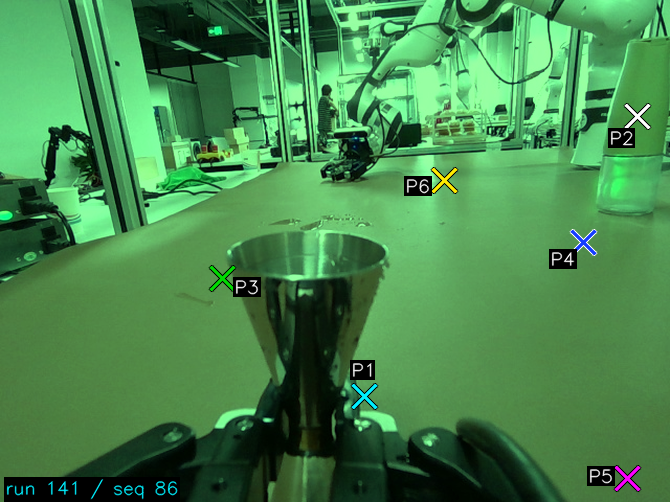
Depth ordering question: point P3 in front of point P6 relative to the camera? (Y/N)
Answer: Y
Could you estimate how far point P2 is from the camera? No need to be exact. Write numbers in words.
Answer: Fifty-four centimetres
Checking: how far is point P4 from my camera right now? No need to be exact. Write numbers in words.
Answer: Forty-eight centimetres
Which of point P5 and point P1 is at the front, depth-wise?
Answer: Point P5
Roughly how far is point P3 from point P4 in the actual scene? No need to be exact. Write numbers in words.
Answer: Forty-two centimetres
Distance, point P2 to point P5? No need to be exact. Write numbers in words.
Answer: Fifty-four centimetres
